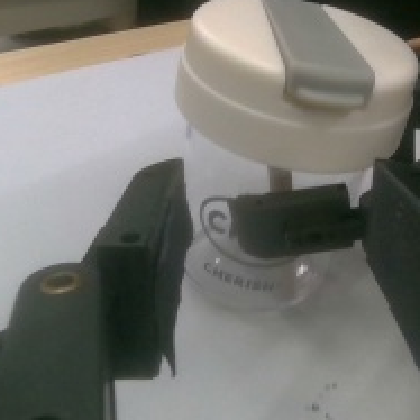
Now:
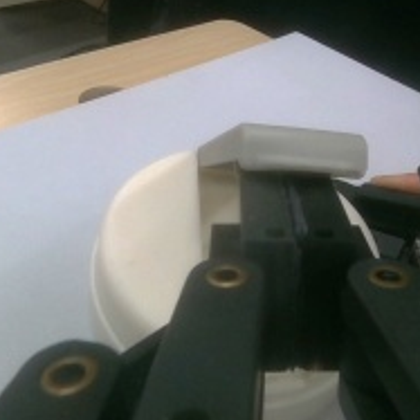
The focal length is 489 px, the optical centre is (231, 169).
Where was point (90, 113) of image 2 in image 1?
[135, 65]
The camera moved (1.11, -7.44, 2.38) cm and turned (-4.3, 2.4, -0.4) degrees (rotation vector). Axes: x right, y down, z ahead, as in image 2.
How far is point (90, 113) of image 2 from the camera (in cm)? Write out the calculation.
Match in image 1: (135, 65)
Lens distortion: small
Corrected for the turn = (135, 65) rotated by (4.3, -2.4, 0.4) degrees = (112, 24)
Disparity in y = 24 - 113 = -89 px
Pixels from centre = 24 - 169 = -145 px
Depth = (focal length · move down - pixels from centre · move ahead) / disparity = (489 · (-7.44) - (-145) · 2.38) / (-89) = (-3638.16 - (-345.1)) / (-89) = -3293.06 / (-89) = 37.0 cm
